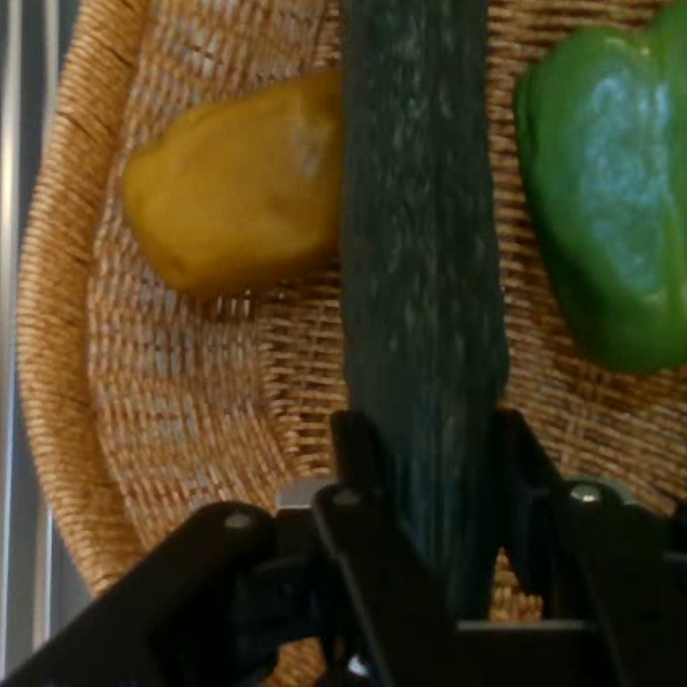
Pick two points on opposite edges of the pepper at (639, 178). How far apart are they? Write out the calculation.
Real span ≈ 7.8 cm
Edge pixels: (639, 31), (639, 371)
Span in the image = 371 − 31 = 340 px
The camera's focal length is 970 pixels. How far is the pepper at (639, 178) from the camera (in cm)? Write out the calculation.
Distance from the camera = focal length × real span / span in the image = 970 × 7.8 / 340 = 22.3 cm
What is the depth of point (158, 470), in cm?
30.6
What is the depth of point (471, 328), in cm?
17.2
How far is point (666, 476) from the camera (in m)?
0.260
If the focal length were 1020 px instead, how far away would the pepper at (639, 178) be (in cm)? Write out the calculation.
Distance from the camera = focal length × real span / span in the image = 1020 × 7.8 / 340 = 23.4 cm
